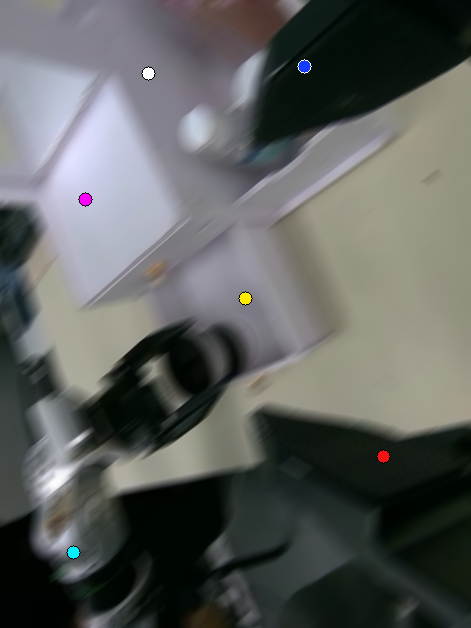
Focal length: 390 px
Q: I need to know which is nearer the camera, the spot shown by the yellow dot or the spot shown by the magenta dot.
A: The spot shown by the magenta dot.
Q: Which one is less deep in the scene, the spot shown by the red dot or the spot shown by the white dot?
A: The spot shown by the red dot.
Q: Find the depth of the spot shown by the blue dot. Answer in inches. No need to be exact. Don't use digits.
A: Three inches.
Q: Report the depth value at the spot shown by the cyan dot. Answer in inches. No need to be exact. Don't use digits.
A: Thirteen inches.
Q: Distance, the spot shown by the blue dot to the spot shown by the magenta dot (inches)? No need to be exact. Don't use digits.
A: Twelve inches.
